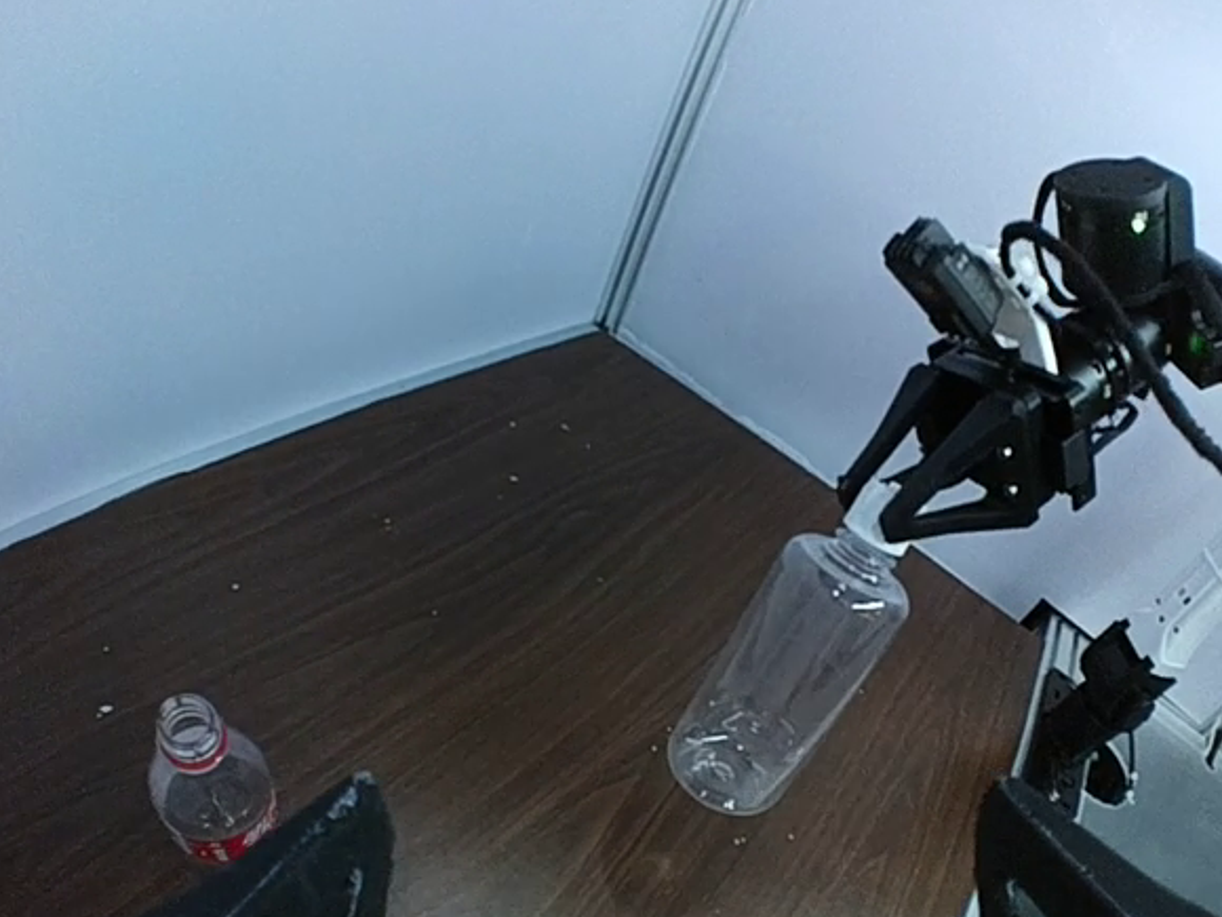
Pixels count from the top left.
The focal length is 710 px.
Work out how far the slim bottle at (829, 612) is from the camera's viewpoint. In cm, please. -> About 30.2 centimeters
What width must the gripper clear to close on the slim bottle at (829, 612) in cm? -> About 6.3 centimeters
